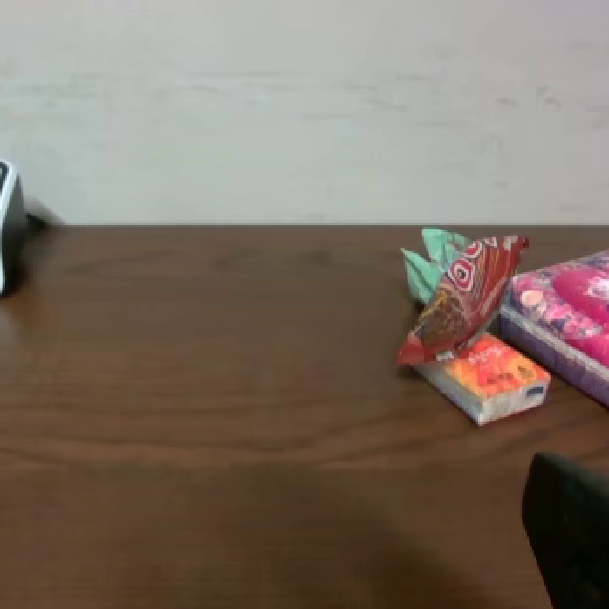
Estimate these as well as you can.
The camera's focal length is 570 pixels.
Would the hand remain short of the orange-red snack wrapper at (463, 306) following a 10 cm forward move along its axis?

Yes.

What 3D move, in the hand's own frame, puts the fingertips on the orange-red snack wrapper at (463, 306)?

Right 0.157 m, then down 0.081 m, then forward 0.272 m.

